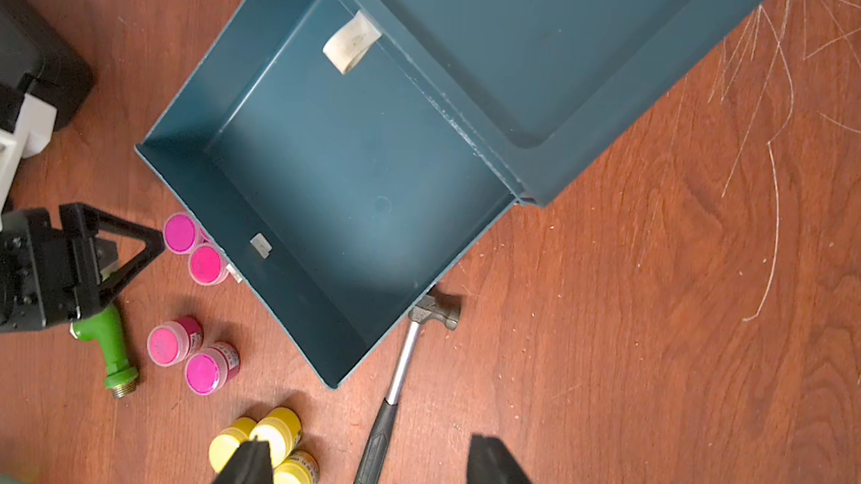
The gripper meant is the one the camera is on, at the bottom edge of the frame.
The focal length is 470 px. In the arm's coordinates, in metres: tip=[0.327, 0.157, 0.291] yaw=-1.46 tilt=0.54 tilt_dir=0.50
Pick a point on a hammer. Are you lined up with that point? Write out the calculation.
Hammer: at (439, 309)
Where the gripper would land: (453, 283)
Gap right in the image ≈ -0.009 m
Gap up in the image ≈ -0.018 m
Image right, in the arm's axes = (cos(yaw), sin(yaw)) = (cos(-1.46), sin(-1.46)) = (0.111, -0.994)
Image up, in the arm's axes = (-sin(yaw), cos(yaw)) = (0.994, 0.111)
Move = gap right × image right + gap up × image up = -0.009 × (0.111, -0.994) + (-0.018) × (0.994, 0.111) = (-0.019, 0.007) m
New position = tip + move = (0.327, 0.157) + (-0.019, 0.007) = (0.308, 0.164) m
Distance to move = √((-0.019)² + 0.007²) = 0.02025 m
Lined up (within 0.02 m)? 0.02025 ≥ 0.02, so no
